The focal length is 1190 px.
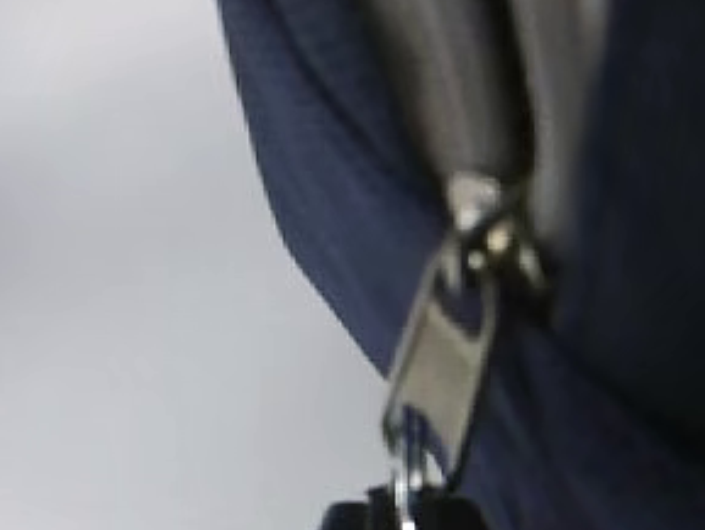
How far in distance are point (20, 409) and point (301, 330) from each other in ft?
0.150

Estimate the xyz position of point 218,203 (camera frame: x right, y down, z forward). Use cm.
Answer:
(-2.3, -1.0, 20.7)

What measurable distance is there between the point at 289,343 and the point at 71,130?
63 millimetres

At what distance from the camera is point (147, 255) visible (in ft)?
0.668

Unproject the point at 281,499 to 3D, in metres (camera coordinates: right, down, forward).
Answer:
(-0.010, 0.035, 0.175)

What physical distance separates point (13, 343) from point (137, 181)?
0.117ft

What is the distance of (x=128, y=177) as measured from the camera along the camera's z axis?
0.213m

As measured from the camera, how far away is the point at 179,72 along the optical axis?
0.739 ft

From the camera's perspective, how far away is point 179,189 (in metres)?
0.210

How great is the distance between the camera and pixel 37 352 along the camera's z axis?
19.6cm

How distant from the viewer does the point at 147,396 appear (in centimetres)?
18.9

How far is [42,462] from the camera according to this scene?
0.186 meters

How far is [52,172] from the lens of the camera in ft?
0.709

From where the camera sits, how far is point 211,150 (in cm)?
21.4

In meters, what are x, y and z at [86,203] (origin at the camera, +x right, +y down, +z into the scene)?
(-0.046, -0.010, 0.211)
